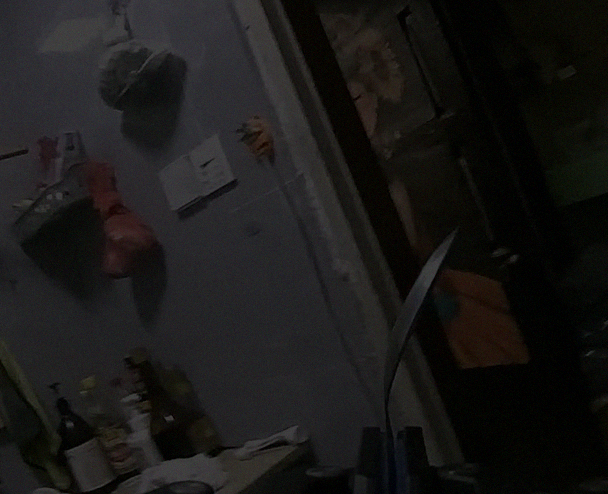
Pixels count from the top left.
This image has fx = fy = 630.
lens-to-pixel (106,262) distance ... 1.23m
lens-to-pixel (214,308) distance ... 1.16m
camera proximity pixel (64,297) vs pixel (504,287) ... pixel (64,297)
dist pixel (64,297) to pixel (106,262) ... 0.26m
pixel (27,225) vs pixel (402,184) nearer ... pixel (27,225)
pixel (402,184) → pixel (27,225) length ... 1.03m
